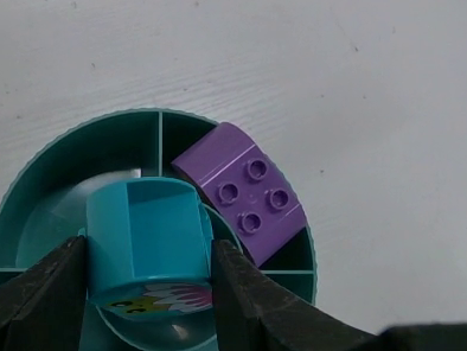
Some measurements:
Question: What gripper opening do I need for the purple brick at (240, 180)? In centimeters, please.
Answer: 3.2 cm

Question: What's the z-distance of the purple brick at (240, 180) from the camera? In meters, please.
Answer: 0.200 m

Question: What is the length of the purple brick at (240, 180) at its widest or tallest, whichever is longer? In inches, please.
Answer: 2.3 in

